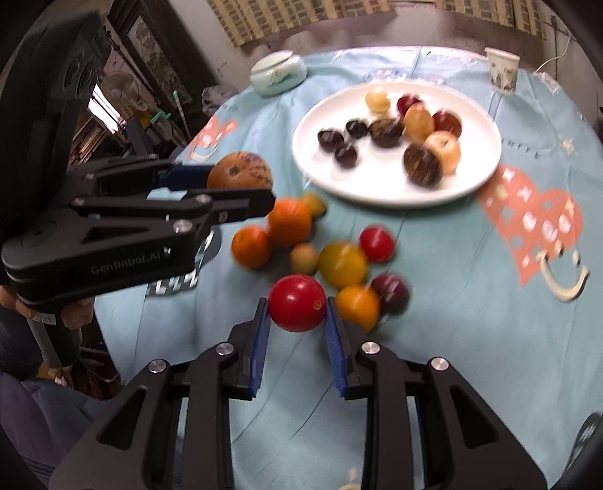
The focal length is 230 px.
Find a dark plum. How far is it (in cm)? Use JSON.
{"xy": [391, 291], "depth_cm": 15.5}
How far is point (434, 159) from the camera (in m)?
0.169
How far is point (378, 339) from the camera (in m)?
0.161
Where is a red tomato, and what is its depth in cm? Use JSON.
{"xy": [297, 308], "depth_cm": 10.3}
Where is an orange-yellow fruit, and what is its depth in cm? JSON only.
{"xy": [357, 304], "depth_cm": 15.0}
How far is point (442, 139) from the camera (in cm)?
18.1
